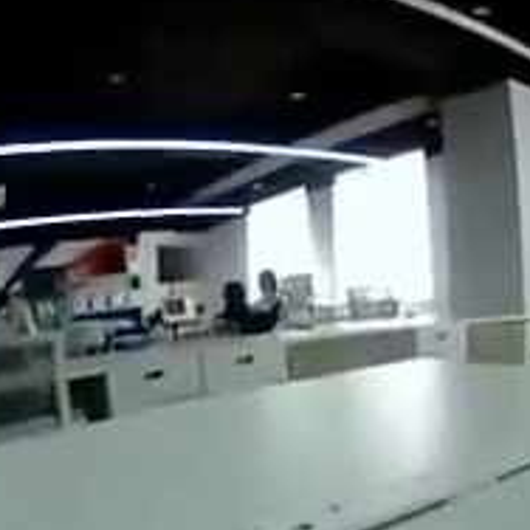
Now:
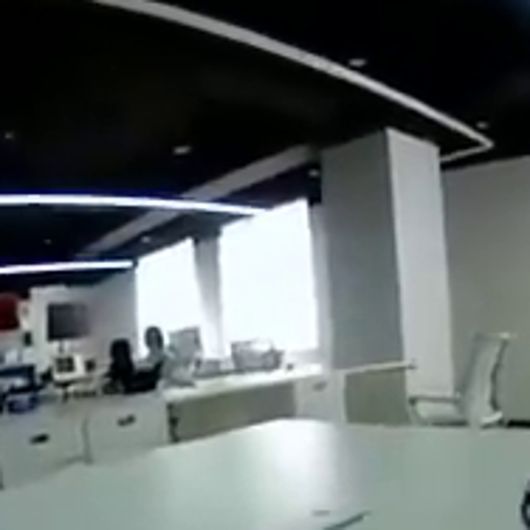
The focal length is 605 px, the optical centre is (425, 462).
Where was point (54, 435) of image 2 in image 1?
[169, 371]
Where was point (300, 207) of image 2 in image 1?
[417, 157]
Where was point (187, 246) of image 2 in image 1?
[300, 194]
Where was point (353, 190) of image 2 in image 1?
[473, 141]
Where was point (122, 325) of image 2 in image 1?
[234, 270]
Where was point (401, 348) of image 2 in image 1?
[522, 301]
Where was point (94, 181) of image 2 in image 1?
[204, 127]
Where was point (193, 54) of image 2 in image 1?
[308, 0]
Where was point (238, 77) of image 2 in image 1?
[355, 24]
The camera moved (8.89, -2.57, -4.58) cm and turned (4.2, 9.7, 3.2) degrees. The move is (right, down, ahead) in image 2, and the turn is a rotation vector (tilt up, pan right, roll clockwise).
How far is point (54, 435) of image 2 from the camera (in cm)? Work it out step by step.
Same point in image 1: (169, 371)
Lens distortion: too large to triangulate
Estimated depth ~ 200.3 cm
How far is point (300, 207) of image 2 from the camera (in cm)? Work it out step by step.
Same point in image 1: (417, 157)
Lens distortion: too large to triangulate
Estimated depth ~ 618.6 cm
